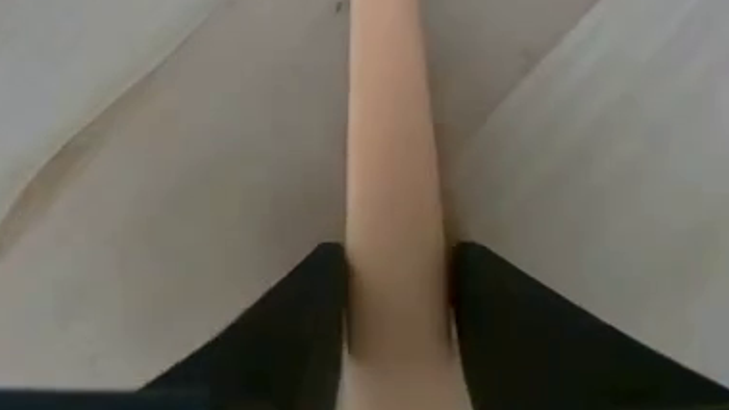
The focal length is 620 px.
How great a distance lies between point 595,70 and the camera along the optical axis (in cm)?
9.1

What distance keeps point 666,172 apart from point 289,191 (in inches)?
2.25

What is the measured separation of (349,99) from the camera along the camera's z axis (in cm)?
9.5

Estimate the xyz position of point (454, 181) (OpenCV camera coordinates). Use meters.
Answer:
(0.014, -0.004, 0.096)

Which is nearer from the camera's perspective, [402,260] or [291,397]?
[291,397]

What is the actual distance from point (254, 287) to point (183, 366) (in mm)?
38

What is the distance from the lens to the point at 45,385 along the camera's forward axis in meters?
0.109

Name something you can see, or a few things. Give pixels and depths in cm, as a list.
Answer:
- fork (387, 162): 9.4 cm

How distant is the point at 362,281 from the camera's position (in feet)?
0.321

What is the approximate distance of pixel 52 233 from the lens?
103 millimetres

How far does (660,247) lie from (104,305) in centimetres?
9.0

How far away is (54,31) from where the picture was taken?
96 mm

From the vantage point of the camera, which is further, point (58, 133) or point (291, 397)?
point (58, 133)

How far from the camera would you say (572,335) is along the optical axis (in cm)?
7.4

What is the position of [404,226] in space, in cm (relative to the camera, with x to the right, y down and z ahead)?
(0.6, 0.3, 9.5)

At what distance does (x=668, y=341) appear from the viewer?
3.95 inches

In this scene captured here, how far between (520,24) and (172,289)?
6.9 centimetres
